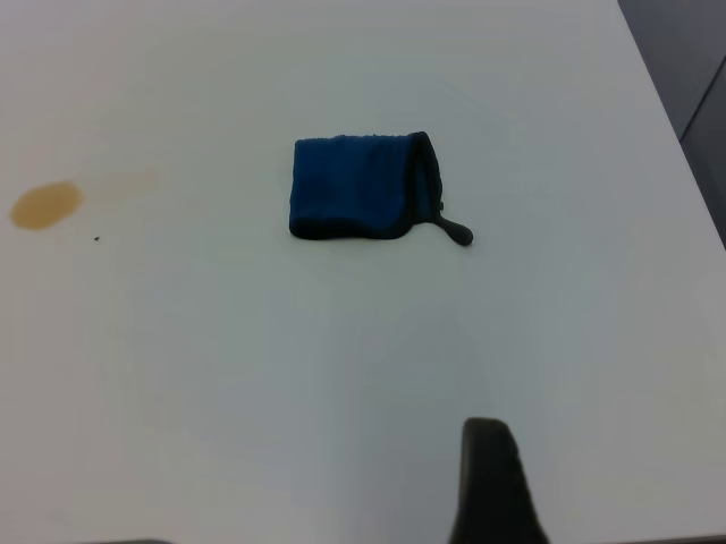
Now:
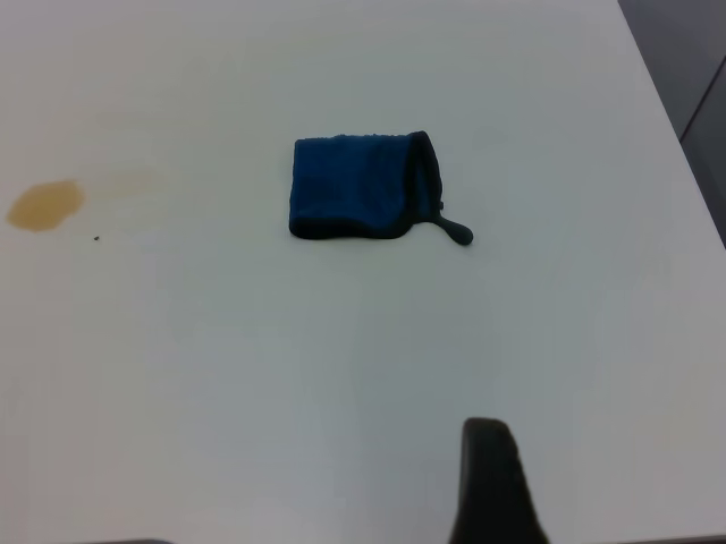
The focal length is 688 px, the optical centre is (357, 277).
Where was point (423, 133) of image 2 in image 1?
[423, 133]
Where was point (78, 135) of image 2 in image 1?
[77, 135]
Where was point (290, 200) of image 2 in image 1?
[290, 200]
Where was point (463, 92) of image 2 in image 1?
[463, 92]
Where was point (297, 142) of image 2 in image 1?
[297, 142]
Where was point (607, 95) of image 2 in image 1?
[607, 96]
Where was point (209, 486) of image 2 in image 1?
[208, 488]
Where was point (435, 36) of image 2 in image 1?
[434, 36]
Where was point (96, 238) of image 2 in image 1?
[96, 239]
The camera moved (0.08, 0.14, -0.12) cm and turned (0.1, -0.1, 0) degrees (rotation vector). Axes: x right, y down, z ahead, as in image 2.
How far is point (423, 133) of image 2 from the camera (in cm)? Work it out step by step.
Match in image 1: (423, 133)
Lens distortion: small
Corrected for the turn = (423, 133) rotated by (-0.1, 0.1, 0) degrees = (424, 134)
Shift in x = 424 − 423 = 1 px, too small to triangulate
Estimated depth ≈ 60.1 cm
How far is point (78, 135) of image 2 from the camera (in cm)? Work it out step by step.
Match in image 1: (77, 135)
Lens distortion: small
Corrected for the turn = (77, 135) rotated by (-0.1, 0.1, 0) degrees = (78, 136)
Shift in y = 136 − 135 = 1 px, too small to triangulate
Estimated depth ≈ 63.5 cm
